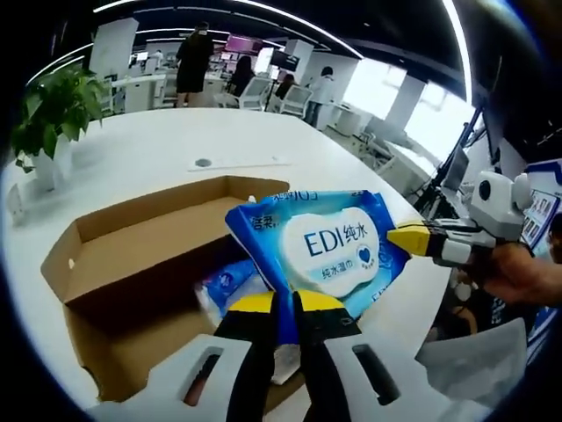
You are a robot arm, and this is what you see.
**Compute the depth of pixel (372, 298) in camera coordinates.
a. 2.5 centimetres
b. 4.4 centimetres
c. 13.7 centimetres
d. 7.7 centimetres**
c.

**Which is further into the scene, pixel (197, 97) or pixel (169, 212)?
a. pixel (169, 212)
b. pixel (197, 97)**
b.

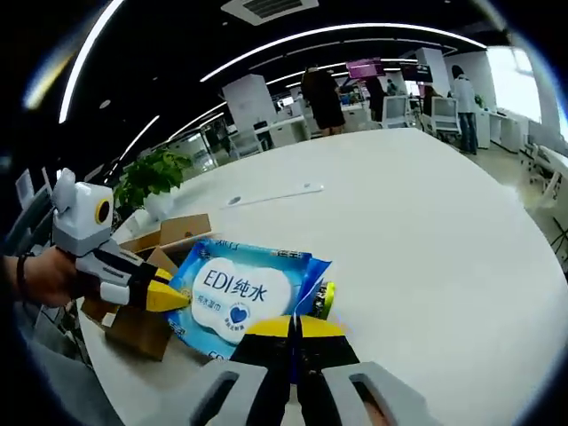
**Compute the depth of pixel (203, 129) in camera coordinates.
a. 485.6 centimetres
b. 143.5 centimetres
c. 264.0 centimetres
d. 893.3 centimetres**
a.

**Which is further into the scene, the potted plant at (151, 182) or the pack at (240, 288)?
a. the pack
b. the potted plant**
b.

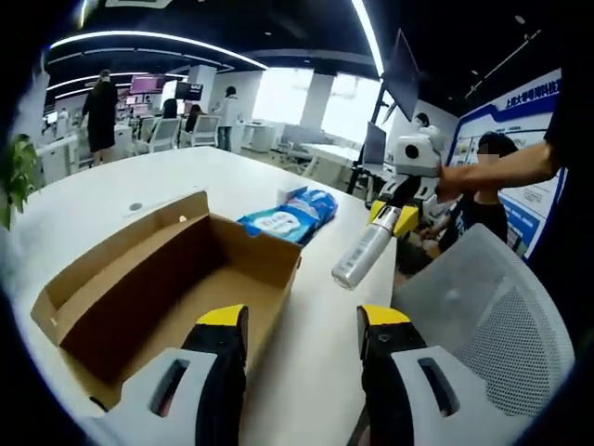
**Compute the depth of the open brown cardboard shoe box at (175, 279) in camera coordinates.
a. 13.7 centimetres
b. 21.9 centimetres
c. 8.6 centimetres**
b.

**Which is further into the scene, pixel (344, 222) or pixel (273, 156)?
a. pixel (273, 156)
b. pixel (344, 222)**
a.

